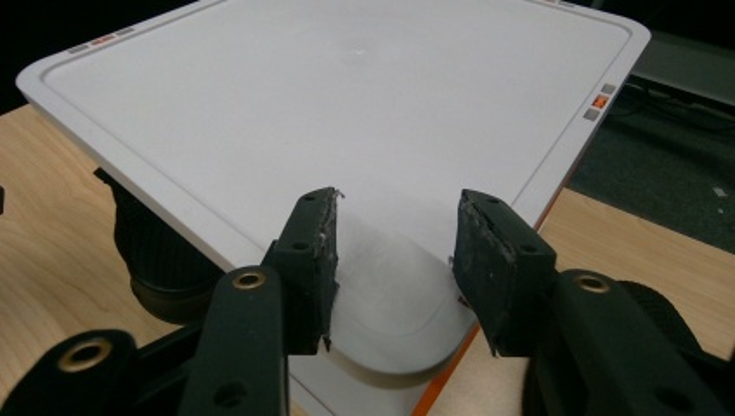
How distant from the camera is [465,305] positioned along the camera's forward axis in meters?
0.097

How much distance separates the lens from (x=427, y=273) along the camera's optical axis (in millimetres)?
111

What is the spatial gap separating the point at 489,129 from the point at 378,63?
0.253ft

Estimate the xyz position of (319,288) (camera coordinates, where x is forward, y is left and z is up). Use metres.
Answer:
(0.076, 0.009, -0.016)

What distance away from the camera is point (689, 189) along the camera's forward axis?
1.236 m

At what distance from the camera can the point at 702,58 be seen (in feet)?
3.920

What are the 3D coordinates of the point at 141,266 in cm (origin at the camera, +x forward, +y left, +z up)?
(23.1, 13.9, -3.6)

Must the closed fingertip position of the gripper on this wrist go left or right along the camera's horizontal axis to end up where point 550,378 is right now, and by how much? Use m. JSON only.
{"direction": "right", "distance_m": 0.024}

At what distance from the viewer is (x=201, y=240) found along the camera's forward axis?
4.89 inches

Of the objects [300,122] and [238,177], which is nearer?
[238,177]

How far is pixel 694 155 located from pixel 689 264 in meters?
1.409

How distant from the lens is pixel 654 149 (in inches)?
54.05

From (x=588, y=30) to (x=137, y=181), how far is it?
260mm

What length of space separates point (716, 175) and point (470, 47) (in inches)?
61.33

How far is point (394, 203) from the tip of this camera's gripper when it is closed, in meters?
0.029

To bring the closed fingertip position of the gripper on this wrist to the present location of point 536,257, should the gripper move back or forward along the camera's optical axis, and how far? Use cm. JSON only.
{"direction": "back", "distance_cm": 4.4}

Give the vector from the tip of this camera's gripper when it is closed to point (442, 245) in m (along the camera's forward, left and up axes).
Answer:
(0.015, -0.017, -0.006)

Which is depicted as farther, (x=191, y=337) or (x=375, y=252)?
(x=375, y=252)

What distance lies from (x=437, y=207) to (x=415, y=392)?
15.3 cm

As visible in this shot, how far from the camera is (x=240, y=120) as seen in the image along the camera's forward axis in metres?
0.172

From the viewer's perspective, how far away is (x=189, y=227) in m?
0.127

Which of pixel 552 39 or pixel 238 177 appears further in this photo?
pixel 552 39

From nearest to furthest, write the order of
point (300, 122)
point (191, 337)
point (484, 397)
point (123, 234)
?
point (191, 337) < point (300, 122) < point (123, 234) < point (484, 397)

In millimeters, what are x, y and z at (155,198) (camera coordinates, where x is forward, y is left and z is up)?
(136, 76, 3)

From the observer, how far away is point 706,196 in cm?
121.7

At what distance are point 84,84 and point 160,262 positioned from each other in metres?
0.107

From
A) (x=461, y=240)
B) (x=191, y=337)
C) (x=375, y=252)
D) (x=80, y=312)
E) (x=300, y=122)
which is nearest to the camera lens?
(x=191, y=337)
